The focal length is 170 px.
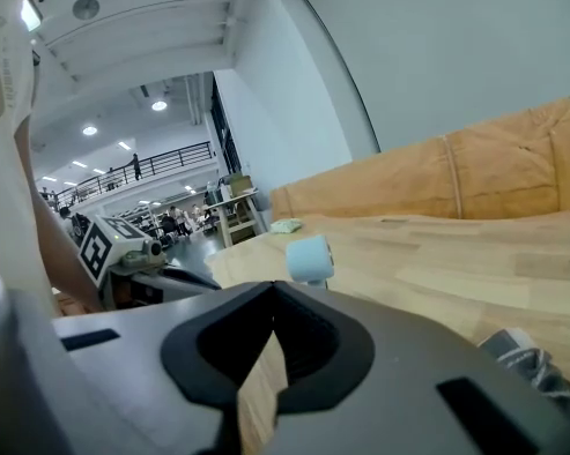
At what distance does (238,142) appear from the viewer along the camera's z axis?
100.93 inches

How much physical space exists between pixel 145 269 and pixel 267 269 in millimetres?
449

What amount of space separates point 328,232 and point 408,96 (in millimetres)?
752

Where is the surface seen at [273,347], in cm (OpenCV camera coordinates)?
(-1.8, 21.3, 28.7)

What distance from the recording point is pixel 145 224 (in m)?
4.615

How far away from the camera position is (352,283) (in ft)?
1.281

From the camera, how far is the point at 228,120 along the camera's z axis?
2672 mm

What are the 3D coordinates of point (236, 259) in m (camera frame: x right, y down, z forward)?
(-0.227, 0.153, 0.809)

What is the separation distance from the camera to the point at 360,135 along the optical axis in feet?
2.690

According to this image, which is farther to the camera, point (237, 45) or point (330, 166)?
point (237, 45)

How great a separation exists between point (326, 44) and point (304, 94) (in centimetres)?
35.6

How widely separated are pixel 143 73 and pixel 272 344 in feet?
8.385

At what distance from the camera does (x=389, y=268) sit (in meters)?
0.387

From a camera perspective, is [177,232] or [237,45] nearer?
[237,45]

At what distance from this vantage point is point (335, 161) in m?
0.918

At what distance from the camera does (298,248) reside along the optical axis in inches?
9.02

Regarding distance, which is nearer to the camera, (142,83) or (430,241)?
(430,241)

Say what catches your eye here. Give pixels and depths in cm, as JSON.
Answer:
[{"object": "fan", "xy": [311, 258], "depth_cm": 22.0}]
